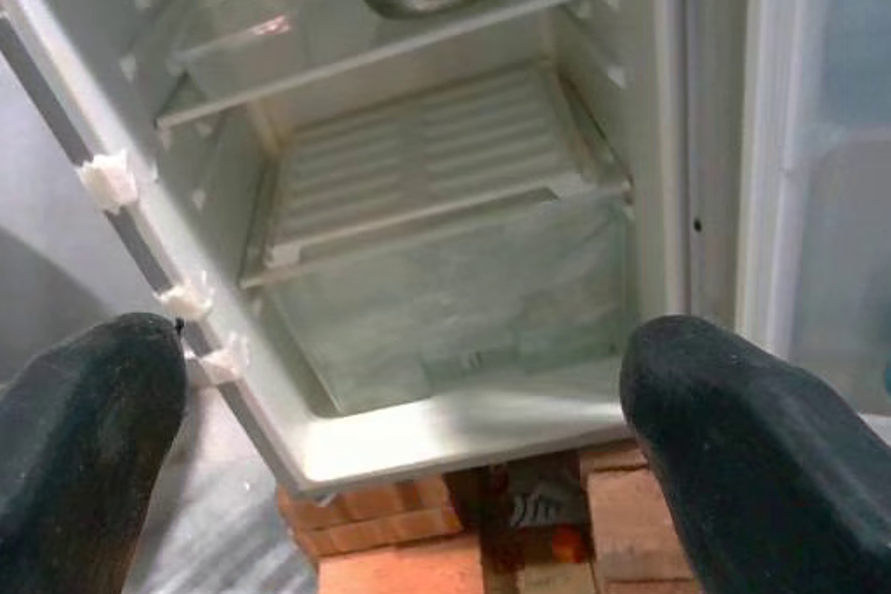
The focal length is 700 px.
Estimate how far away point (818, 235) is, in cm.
42.7
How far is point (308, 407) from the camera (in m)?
0.818
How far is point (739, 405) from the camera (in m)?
0.072
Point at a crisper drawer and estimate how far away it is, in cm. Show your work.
Pixel: (518, 290)
Opposite edges: (301, 345), (624, 264)
Span in pixels = sqrt((624 - 301)^2 + (345 - 264)^2) = 333 px
Real span: about 34.4 cm
Distance = focal length * real span / span in pixels = 700 * 34.4 / 333 = 72.3 cm
